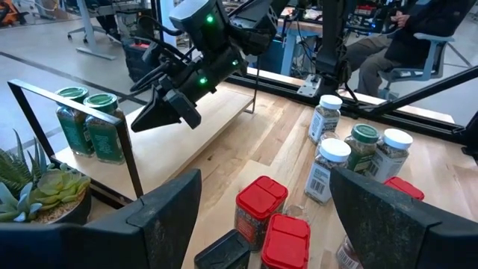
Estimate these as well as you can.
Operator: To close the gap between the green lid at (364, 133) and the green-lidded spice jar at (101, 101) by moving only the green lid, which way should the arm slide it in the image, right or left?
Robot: Left.
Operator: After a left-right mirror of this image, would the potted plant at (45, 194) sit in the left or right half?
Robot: Right.
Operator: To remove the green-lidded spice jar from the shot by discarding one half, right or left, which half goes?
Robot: Left.
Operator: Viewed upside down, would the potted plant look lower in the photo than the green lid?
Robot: No.
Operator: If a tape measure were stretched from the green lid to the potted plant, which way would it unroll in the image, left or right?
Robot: Left.
